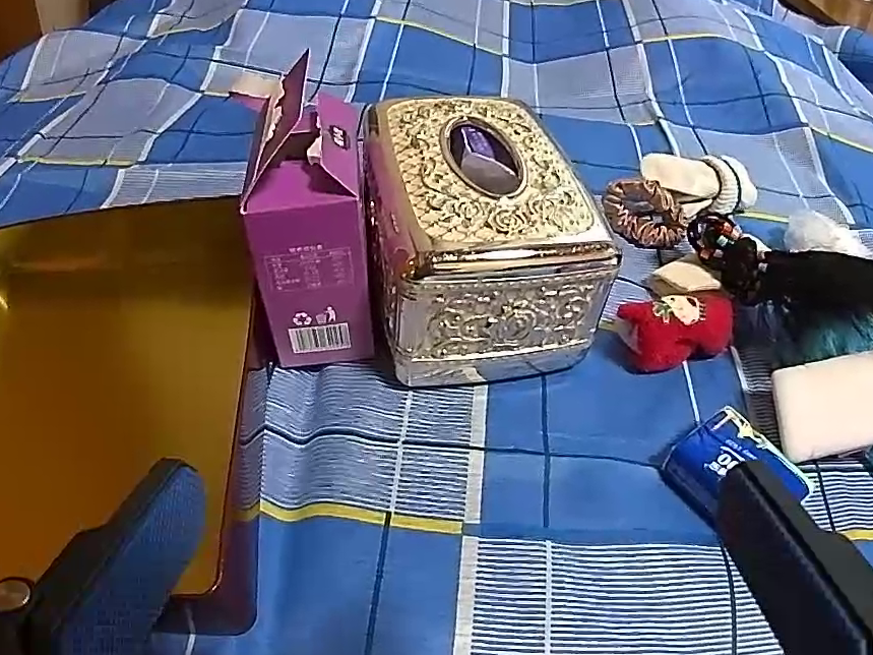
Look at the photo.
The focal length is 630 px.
(1) Estimate the real-world distance between the black hair tuft at 830,274 and the purple carton at 312,258. Roughly is fine. Spell it out.
Solution: Three hundred fourteen millimetres
(2) Seen from the camera, which is farther off, the scrunchie at 644,213 or the black hair tuft at 830,274?
Solution: The scrunchie
(3) Between the red plush toy at 678,332 and the ornate silver tissue box at 490,238, how far is it? Roughly is fine. Spell it out.
Solution: One hundred forty-two millimetres
